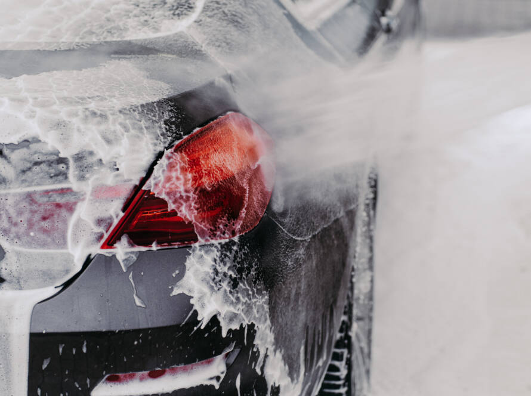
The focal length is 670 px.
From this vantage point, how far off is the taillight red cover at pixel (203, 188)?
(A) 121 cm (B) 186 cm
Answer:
A
